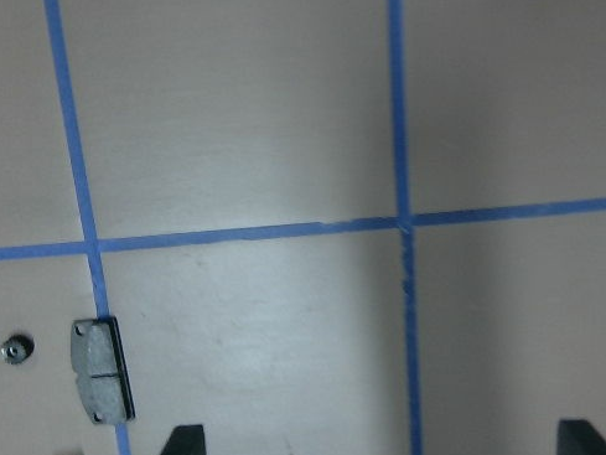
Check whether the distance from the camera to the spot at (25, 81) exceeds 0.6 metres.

No.

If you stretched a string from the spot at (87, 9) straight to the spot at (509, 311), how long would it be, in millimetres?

Just about 387 millimetres.

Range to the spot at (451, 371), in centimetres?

The spot at (451, 371) sits about 45.7 centimetres away.

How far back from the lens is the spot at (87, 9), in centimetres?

About 41.6 centimetres from the camera.

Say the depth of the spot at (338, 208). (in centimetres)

About 43.6 centimetres.

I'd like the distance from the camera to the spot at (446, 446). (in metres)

It's about 0.470 metres away.

